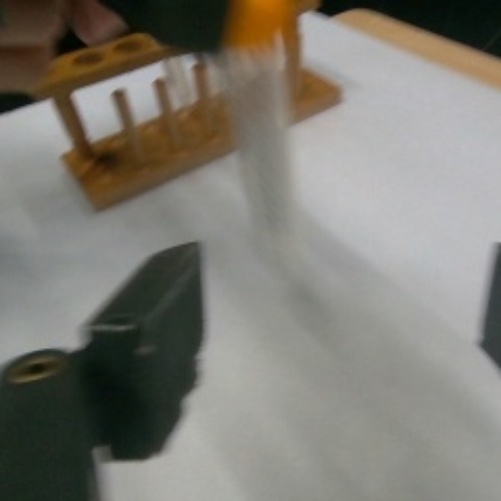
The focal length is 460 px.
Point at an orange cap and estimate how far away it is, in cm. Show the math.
Pixel: (266, 26)
Opposite edges: (228, 24), (282, 24)
Size in pixels = 282 - 228 = 54 px
Real size ≈ 1.3 cm
Depth = focal length · real size / size in pixels = 460 · 1.3 / 54 = 11.1 cm
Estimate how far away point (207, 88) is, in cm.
34.2
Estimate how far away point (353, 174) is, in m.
0.352
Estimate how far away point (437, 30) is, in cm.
142.7
